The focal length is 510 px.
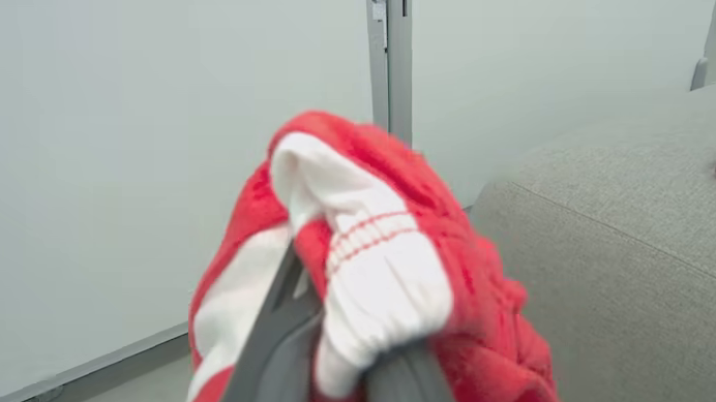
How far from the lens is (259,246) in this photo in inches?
4.11

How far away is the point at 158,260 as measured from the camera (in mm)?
699

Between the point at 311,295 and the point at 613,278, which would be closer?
the point at 311,295

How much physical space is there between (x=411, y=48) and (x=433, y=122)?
0.461ft

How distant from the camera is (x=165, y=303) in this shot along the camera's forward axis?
72.7cm

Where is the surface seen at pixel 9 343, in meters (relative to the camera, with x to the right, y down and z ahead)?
(-0.454, 0.187, 0.619)

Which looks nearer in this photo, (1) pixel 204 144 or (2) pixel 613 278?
(2) pixel 613 278

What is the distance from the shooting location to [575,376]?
51.0 cm

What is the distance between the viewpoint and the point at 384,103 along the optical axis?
829 mm

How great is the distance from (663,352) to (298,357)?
0.448m

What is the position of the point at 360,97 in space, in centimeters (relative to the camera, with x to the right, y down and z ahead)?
(0.4, -16.1, 79.6)

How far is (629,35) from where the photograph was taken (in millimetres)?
1115

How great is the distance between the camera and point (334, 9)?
0.720m

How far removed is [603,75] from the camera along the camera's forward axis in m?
1.115

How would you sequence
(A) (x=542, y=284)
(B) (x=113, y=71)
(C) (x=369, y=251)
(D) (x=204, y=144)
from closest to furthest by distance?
(C) (x=369, y=251) < (A) (x=542, y=284) < (B) (x=113, y=71) < (D) (x=204, y=144)

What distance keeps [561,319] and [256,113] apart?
1.513 feet

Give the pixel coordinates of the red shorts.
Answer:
(477,336)

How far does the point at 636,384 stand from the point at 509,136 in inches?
25.16
